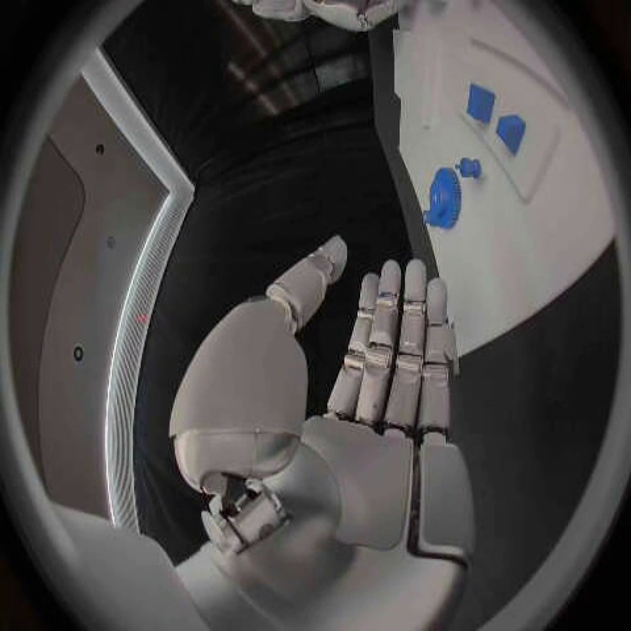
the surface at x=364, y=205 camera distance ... 62 cm.
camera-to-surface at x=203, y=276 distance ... 83 cm.
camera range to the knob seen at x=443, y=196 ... 14 cm.
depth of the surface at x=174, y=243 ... 103 cm.
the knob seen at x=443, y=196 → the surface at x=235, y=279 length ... 78 cm.
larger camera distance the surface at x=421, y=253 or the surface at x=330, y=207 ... The surface at x=330, y=207.
